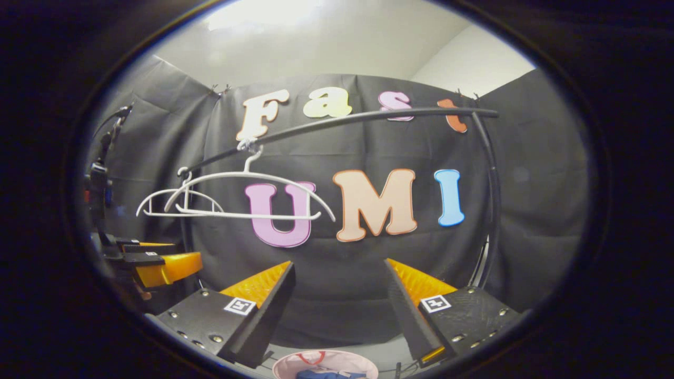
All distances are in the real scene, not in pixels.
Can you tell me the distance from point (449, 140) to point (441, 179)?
267 millimetres

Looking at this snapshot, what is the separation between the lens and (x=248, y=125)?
0.66 m

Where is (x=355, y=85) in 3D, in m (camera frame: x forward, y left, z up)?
(0.749, -0.094, 0.679)

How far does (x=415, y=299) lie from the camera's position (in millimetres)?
75

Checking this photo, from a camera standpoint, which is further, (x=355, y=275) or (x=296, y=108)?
(x=296, y=108)

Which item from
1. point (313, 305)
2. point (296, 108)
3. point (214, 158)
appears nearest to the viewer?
point (214, 158)

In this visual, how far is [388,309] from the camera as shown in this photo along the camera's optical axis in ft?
1.95

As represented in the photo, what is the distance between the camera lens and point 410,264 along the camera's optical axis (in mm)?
628

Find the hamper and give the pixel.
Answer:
(344, 360)

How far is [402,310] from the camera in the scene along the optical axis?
0.252ft

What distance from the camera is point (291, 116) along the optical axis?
69.6 cm

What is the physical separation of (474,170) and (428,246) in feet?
1.79

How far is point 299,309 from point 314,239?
40.0cm

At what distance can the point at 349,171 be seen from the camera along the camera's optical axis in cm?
65.4

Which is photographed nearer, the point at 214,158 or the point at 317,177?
the point at 214,158

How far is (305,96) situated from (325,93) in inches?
4.12

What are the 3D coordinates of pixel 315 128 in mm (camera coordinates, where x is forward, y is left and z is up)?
(283, 41, 133)

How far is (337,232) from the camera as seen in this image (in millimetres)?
621
